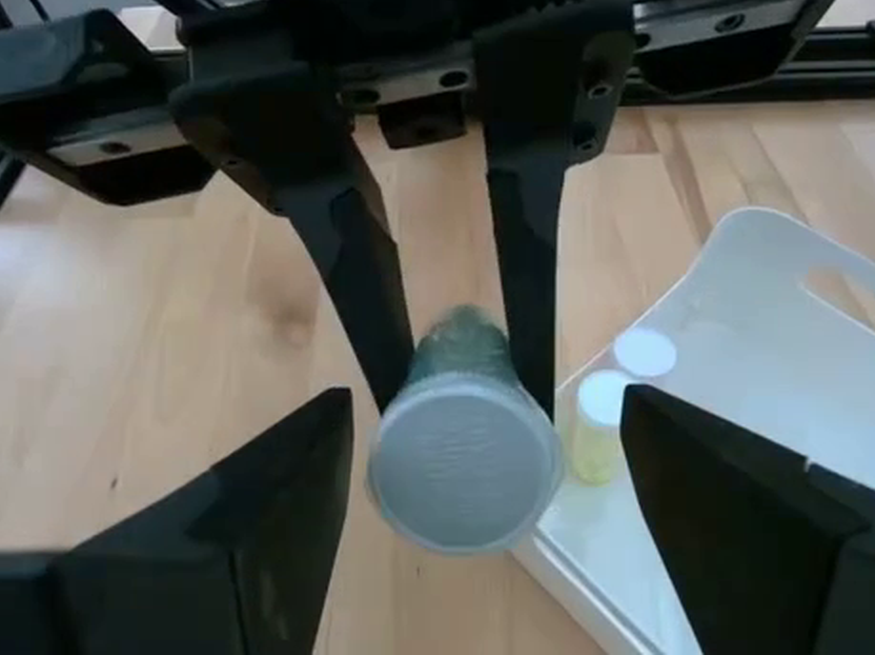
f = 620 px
To guard the white cap at x=462, y=459 against a sideways collision with the yellow-green bottle at x=597, y=436, on which side of the white cap at x=462, y=459 should a bumper go, left or right? -> right
If the aim is to nudge the yellow-green bottle at x=597, y=436 so it ends up further from the white cap at x=462, y=459, should the gripper contact the yellow-green bottle at x=597, y=436 on its right or left side from the camera's perspective? -> left
